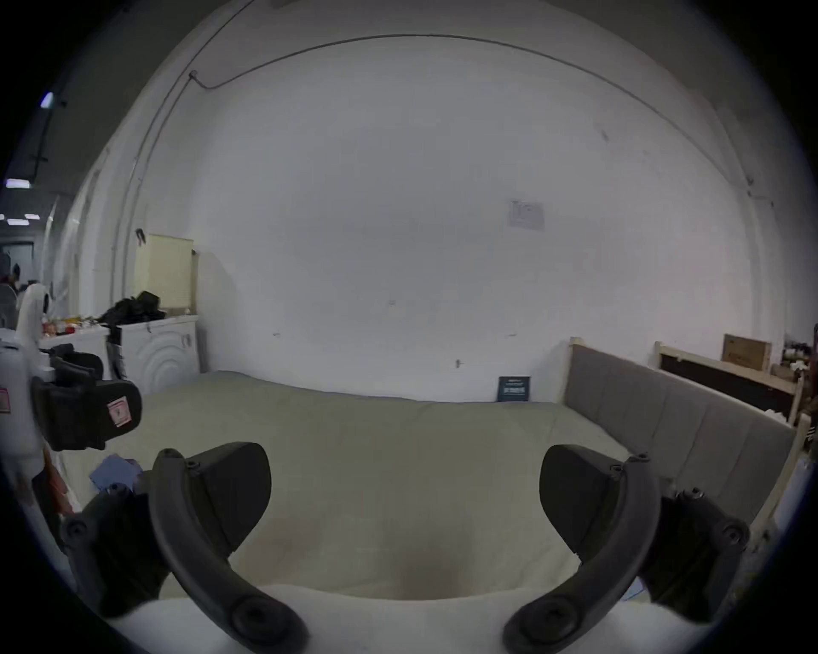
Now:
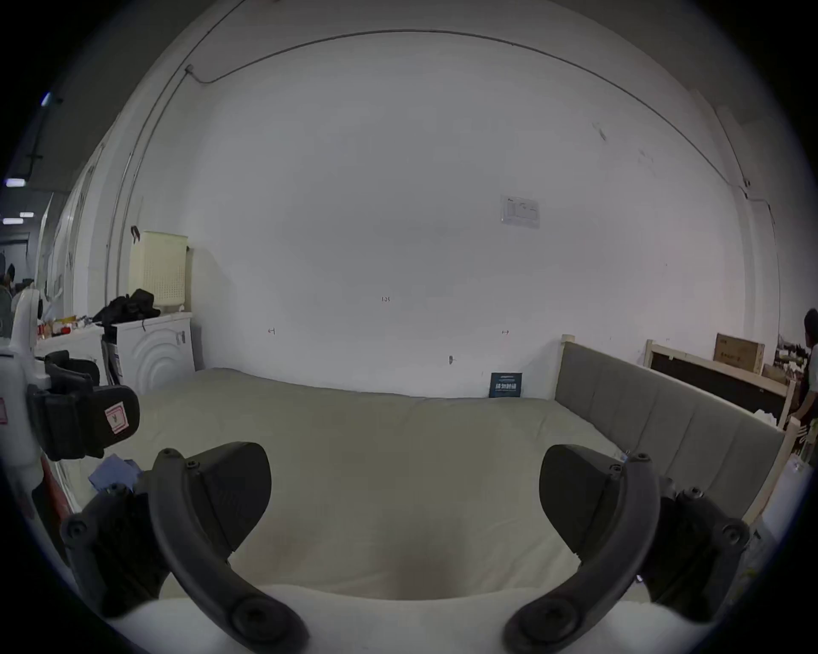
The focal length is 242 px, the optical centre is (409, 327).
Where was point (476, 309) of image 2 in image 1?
[483, 312]
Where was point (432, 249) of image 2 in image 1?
[437, 252]
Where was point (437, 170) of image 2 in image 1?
[442, 172]
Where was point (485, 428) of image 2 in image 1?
[492, 432]
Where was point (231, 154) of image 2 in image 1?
[236, 158]
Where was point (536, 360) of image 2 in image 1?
[544, 364]
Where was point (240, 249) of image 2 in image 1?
[246, 252]
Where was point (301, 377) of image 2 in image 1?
[306, 381]
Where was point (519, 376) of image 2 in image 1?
[527, 379]
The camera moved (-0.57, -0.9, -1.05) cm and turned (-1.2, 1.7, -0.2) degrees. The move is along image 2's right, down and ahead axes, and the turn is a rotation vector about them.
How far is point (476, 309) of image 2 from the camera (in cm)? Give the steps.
In image 1: (483, 312)
Lens distortion: small
Corrected for the turn = (483, 312) rotated by (1.2, -1.7, 0.2) degrees = (475, 307)
Shift in y = 307 - 309 = -2 px, too small to triangulate
Depth by eye: about 115.9 cm
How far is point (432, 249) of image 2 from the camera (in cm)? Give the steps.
In image 1: (437, 252)
Lens distortion: small
Corrected for the turn = (437, 252) rotated by (1.2, -1.7, 0.2) degrees = (430, 247)
Shift in x = 430 - 432 = -2 px, too small to triangulate
Depth by eye: about 112.9 cm
